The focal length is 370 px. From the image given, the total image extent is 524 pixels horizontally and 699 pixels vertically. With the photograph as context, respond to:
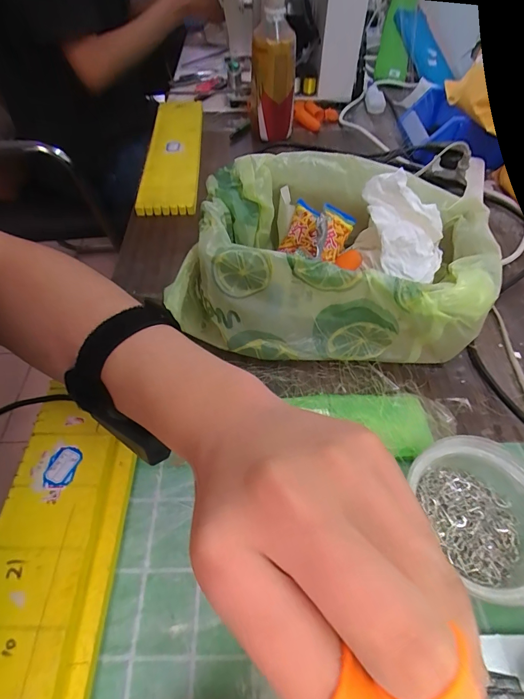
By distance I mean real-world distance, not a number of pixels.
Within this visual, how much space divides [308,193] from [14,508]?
371mm

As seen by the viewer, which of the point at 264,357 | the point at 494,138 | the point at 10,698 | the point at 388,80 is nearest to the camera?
the point at 10,698

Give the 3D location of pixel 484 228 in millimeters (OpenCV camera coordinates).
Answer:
(198, -107, 327)

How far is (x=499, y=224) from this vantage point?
508mm

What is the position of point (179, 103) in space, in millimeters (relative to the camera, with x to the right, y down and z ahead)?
(-161, -482, 721)

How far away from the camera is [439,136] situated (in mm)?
546

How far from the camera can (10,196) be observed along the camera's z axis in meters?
0.820

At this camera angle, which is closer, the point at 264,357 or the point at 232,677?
the point at 232,677

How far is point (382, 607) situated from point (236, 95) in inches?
33.09

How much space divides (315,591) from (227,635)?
19.2 cm

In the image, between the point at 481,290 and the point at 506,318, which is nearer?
the point at 481,290

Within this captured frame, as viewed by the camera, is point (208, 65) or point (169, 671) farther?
point (208, 65)

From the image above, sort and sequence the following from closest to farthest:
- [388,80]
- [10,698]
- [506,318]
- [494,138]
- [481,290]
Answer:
[10,698]
[481,290]
[506,318]
[494,138]
[388,80]

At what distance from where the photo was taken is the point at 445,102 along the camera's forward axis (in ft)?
1.909

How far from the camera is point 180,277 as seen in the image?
410mm

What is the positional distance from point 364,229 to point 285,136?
39.0 centimetres

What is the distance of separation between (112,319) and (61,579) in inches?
6.70

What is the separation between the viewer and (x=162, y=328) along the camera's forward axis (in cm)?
22.7

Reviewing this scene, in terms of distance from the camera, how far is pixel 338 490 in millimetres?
112

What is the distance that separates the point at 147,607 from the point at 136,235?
42.4 centimetres

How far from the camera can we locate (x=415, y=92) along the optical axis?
68.8cm

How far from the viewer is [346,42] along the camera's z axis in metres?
0.640

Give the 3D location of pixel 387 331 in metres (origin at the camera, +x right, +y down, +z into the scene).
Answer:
(0.113, -0.016, 0.334)
